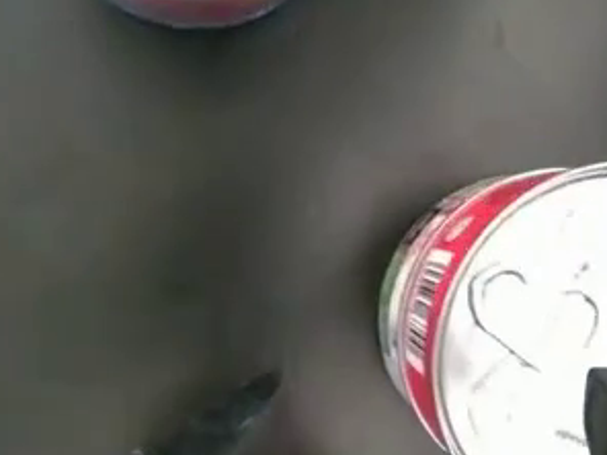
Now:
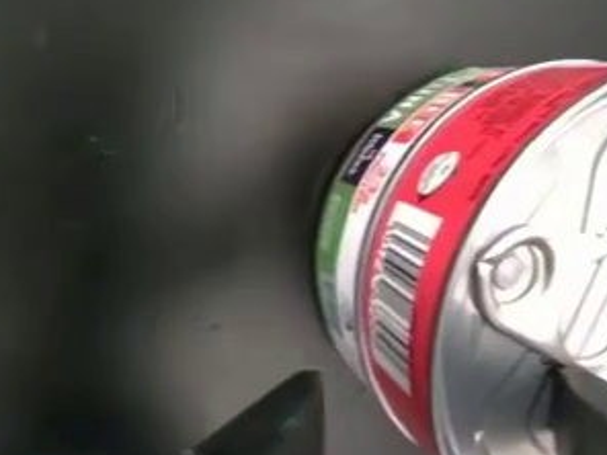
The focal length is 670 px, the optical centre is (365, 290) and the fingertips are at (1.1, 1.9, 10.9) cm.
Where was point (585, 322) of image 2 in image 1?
[557, 336]
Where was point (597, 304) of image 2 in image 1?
[565, 323]
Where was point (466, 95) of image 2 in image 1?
[489, 192]
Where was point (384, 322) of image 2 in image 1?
[413, 327]
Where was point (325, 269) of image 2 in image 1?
[384, 305]
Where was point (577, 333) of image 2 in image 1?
[551, 342]
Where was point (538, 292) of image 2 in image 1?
[521, 312]
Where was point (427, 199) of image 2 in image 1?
[449, 244]
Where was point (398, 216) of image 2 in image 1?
[431, 257]
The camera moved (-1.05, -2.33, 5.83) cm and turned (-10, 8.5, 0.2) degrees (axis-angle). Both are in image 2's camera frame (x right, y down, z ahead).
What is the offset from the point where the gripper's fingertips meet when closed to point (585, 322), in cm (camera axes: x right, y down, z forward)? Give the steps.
Same point in image 1: (557, 336)
Lens distortion: small
With the camera's turn undone = (557, 336) rotated by (10, -8.5, -0.2) degrees = (453, 218)
Shift in x = 453 - 585 = -132 px
Pixels from centre = 453 - 365 = 88 px
Depth = (focal length × move right - pixels from centre × move ahead) / shift = (670 × (-1.05) - 88 × 5.83) / (-132) = (-703.5 - 513.04) / (-132) = -1216.54 / (-132) = 9.2 cm
Right of the camera = (x - centre x) × depth / focal length = (585 - 365) × 9.2 / 670 = 3.0 cm
Down from the camera = (y - centre y) × depth / focal length = (322 - 290) × 9.2 / 670 = 0.4 cm
From the fingertips = (right, down, depth) - fingertips = (3.0, 0.4, 9.2) - (1.1, 1.9, 10.9) = (1.9, -1.5, -1.7) cm
Between the fingers? no
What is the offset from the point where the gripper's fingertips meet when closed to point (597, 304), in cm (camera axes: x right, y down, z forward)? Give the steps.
Same point in image 1: (565, 323)
Lens distortion: small
With the camera's turn undone = (565, 323) rotated by (10, -8.5, -0.2) degrees = (461, 206)
Shift in x = 461 - 597 = -136 px
Pixels from centre = 461 - 365 = 96 px
Depth = (focal length × move right - pixels from centre × move ahead) / shift = (670 × (-1.05) - 96 × 5.83) / (-136) = (-703.5 - 559.68) / (-136) = -1263.18 / (-136) = 9.3 cm
Right of the camera = (x - centre x) × depth / focal length = (597 - 365) × 9.3 / 670 = 3.2 cm
Down from the camera = (y - centre y) × depth / focal length = (304 - 290) × 9.3 / 670 = 0.2 cm
From the fingertips = (right, down, depth) - fingertips = (3.2, 0.2, 9.3) - (1.1, 1.9, 10.9) = (2.1, -1.7, -1.6) cm
Between the fingers? no
